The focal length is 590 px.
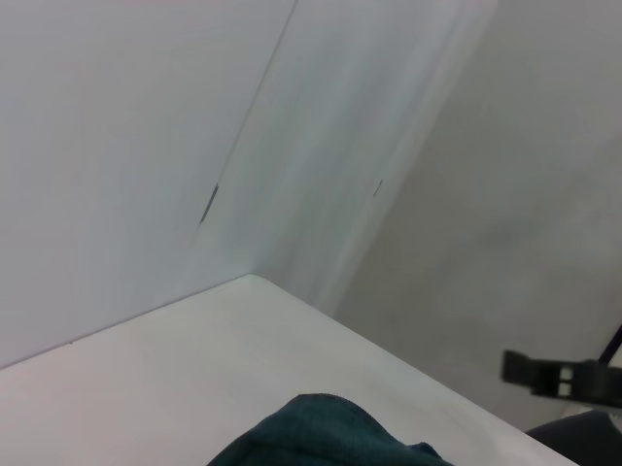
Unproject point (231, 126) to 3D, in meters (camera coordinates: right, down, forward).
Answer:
(-0.067, -0.101, 0.546)

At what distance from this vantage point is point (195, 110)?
0.478 meters

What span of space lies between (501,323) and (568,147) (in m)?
0.494

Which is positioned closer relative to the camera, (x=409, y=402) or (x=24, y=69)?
(x=24, y=69)

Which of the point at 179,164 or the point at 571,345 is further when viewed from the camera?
the point at 571,345

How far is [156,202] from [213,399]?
0.182 meters

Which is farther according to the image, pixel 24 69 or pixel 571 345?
pixel 571 345

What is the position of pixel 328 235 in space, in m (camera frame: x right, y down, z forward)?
(0.047, -0.001, 1.135)

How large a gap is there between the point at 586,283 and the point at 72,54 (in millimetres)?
1491

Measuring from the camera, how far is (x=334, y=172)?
0.930 m

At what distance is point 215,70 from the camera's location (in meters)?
0.472

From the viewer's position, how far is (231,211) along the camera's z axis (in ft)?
2.134

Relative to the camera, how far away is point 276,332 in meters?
0.710

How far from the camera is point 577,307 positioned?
1.551 metres

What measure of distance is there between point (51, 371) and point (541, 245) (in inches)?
53.76

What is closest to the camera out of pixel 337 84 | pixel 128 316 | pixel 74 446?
pixel 74 446

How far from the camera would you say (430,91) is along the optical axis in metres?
1.278

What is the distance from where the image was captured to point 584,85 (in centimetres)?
146.9

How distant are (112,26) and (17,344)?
0.783 ft

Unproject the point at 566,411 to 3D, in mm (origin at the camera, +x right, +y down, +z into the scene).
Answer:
(697, 469, 1596)

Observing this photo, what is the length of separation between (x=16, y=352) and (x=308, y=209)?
1.762 ft

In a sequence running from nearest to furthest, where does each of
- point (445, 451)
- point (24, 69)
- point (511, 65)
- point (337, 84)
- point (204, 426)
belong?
point (24, 69) < point (204, 426) < point (445, 451) < point (337, 84) < point (511, 65)

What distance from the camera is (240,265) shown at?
77.6cm
